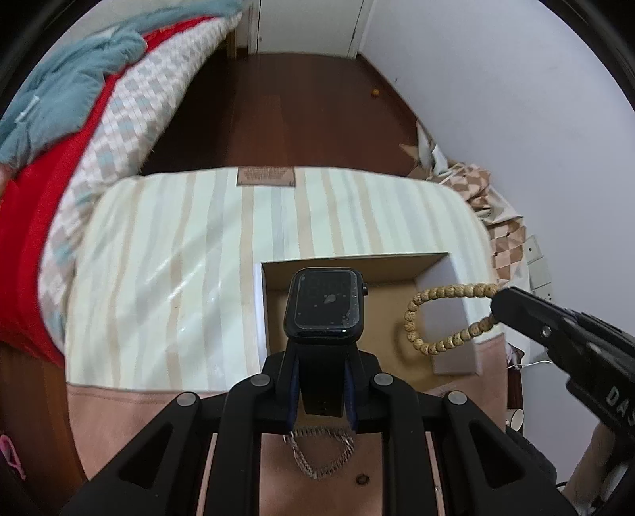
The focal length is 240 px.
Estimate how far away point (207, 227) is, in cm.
25.3
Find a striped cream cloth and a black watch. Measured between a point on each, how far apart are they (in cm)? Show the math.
Striped cream cloth: at (162, 314), depth ~ 20.8 cm
Black watch: at (325, 303), depth ~ 10.1 cm
Gap across the image ~ 16.6 cm
Depth gap = 20.8 - 10.1 = 10.7 cm
Straight-line distance = sqrt(gap across the image**2 + depth gap**2) = sqrt(16.6**2 + 10.7**2) = 19.7 cm
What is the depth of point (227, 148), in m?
0.90
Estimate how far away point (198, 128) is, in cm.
92.5
